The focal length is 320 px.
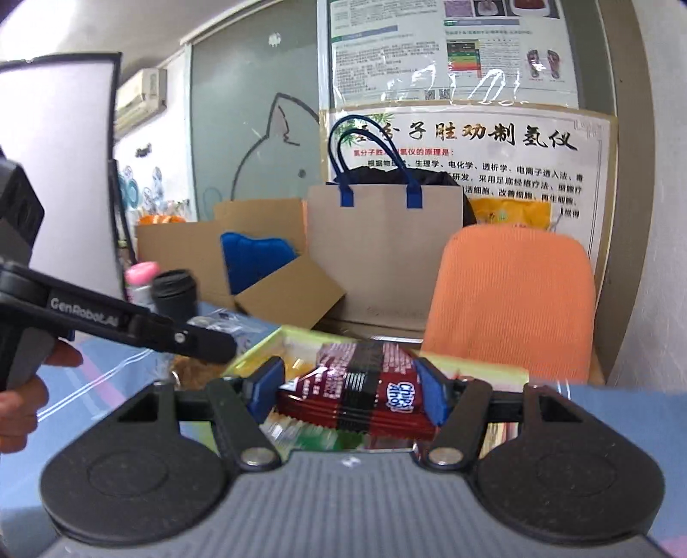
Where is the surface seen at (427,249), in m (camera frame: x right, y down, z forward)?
(0.181, -0.091, 0.775)

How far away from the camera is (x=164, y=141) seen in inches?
59.45

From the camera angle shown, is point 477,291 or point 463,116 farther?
point 463,116

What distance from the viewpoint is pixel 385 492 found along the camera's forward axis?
0.047 meters

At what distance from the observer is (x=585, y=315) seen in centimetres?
52.8

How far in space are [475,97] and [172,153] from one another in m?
1.573

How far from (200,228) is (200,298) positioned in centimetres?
15.5

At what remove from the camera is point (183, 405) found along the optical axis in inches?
3.13

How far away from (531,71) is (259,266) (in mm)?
994

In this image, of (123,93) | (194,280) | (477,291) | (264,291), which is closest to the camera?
(194,280)

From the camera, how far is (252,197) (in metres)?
1.331

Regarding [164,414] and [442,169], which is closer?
[164,414]

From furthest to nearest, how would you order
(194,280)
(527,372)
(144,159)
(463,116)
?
1. (144,159)
2. (463,116)
3. (194,280)
4. (527,372)

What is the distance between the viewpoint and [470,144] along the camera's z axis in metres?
0.842

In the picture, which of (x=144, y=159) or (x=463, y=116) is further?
(x=144, y=159)

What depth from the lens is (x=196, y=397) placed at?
0.275 ft

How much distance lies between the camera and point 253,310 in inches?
25.06

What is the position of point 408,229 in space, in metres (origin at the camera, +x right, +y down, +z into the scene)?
(0.135, -0.141, 0.780)

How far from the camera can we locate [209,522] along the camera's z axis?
0.118 ft

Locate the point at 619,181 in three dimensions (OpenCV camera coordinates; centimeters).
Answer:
(76.8, -30.5, 65.4)

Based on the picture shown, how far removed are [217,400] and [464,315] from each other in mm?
624

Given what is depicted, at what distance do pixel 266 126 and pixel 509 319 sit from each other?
3.748 ft

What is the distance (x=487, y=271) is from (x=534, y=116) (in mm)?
515
